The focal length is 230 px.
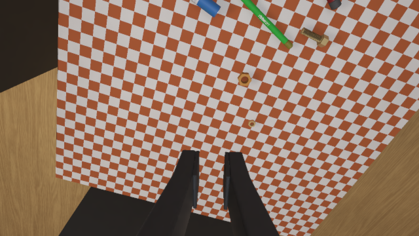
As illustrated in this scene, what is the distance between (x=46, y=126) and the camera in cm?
110.6

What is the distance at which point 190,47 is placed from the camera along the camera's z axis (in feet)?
0.981

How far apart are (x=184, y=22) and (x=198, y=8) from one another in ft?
0.072

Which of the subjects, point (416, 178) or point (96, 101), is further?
point (416, 178)

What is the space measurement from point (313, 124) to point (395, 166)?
3.725 feet

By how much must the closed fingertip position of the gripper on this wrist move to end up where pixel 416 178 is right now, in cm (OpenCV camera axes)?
(105.9, 28.2, 104.8)

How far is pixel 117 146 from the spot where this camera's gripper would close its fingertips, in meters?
0.287

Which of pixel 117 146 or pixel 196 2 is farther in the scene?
pixel 117 146

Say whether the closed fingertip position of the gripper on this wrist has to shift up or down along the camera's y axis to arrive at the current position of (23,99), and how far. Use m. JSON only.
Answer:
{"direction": "up", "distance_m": 0.112}

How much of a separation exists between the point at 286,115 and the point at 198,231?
19.51 inches

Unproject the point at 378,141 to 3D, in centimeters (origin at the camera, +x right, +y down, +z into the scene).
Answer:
(26.0, 3.6, 35.6)

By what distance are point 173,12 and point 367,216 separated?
1.564 meters

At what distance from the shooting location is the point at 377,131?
34.8 centimetres

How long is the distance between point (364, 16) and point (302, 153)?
8.04 inches

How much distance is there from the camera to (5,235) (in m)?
1.513

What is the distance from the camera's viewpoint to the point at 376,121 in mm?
340

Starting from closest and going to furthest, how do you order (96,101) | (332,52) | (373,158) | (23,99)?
(332,52)
(96,101)
(373,158)
(23,99)

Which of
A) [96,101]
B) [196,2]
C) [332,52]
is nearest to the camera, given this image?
[196,2]

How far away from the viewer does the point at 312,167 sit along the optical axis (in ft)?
1.262

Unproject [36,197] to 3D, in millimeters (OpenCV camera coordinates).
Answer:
(-997, 456, 1335)

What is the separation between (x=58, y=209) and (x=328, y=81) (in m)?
1.623

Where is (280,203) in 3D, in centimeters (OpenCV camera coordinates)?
(13.0, 15.7, 42.6)

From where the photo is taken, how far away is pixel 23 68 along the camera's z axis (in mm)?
627

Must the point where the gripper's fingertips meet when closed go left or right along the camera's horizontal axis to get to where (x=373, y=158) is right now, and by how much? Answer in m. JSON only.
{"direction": "right", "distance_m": 0.262}

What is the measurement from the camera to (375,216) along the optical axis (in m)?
1.321

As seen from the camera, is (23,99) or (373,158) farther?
(23,99)

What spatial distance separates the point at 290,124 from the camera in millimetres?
347
